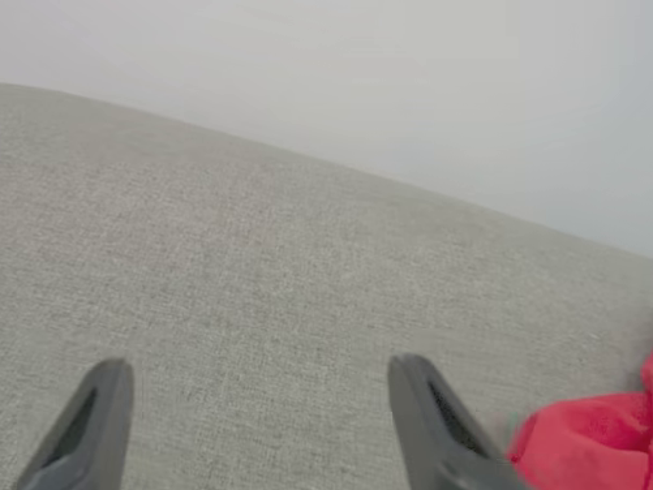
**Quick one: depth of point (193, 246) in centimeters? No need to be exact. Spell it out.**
thirty-two centimetres

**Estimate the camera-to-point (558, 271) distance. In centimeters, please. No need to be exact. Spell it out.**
forty centimetres

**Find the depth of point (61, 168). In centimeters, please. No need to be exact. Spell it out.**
thirty-six centimetres

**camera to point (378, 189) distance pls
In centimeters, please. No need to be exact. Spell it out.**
forty-five centimetres

